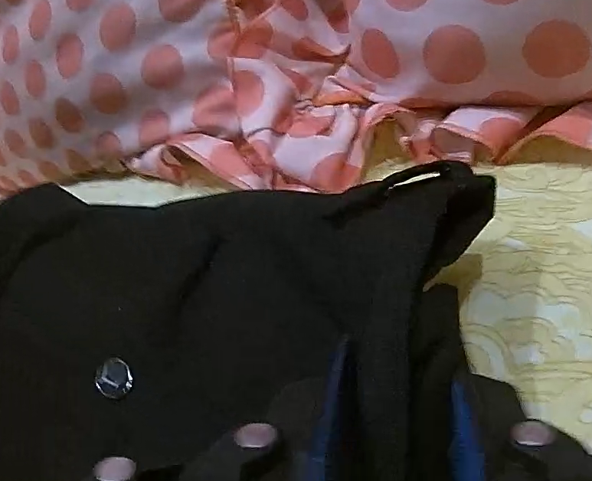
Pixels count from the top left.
Q1. Tell me the distance between the camera and the pants at (184, 280). Report lengths in inches.
A1. 6.6

Q2. Give the pixel coordinates of the metal button.
A2. (113, 377)

Q3. What's the range from the camera to pixel (408, 217) in inches?
A3. 5.6

